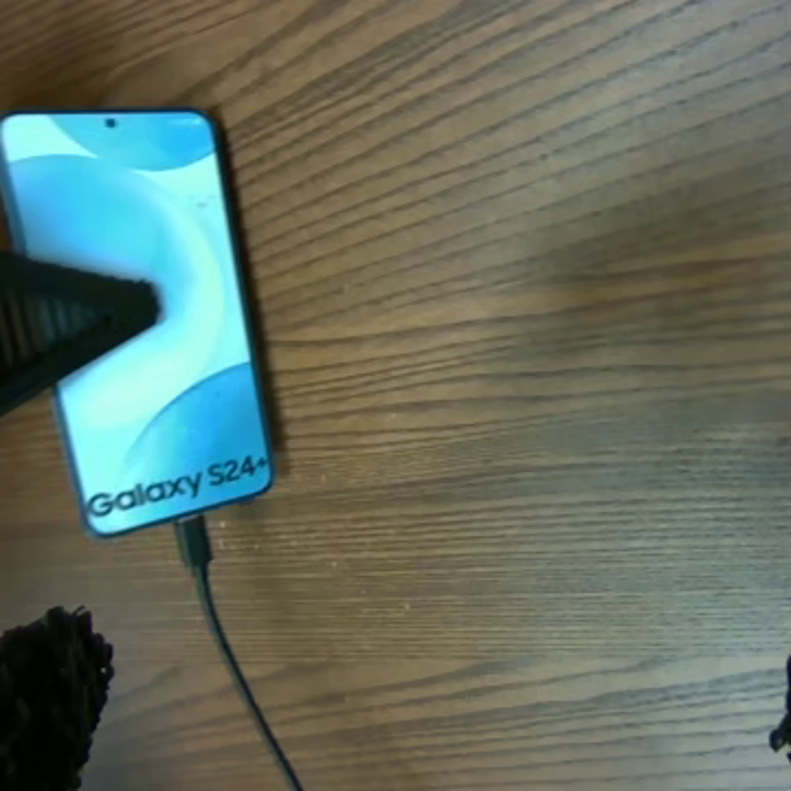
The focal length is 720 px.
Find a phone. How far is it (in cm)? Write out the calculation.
Location: (110, 183)
Endpoints: (97, 112), (190, 512)
Size in pixels = sqrt((190 - 97)**2 + (512 - 112)**2) = 411 px
Actual size ~ 16.1 cm
Distance = focal length * actual size / size in pixels = 720 * 16.1 / 411 = 28.2 cm
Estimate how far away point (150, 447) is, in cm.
28.3
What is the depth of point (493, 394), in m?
0.282
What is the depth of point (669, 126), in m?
0.236
